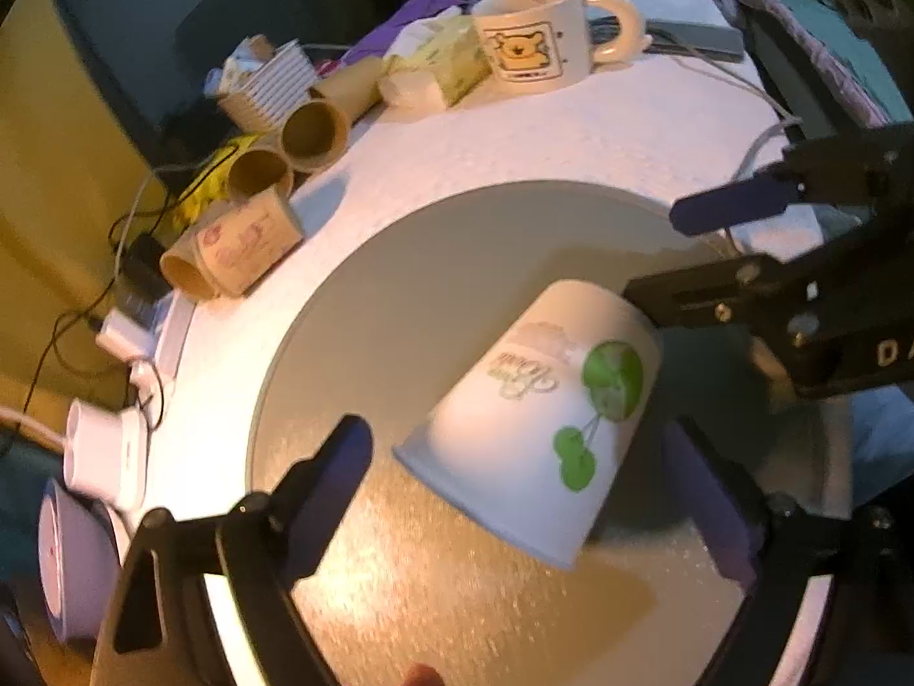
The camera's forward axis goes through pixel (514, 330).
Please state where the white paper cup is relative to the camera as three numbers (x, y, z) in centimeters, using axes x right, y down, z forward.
(0.8, 2.7, 10.3)
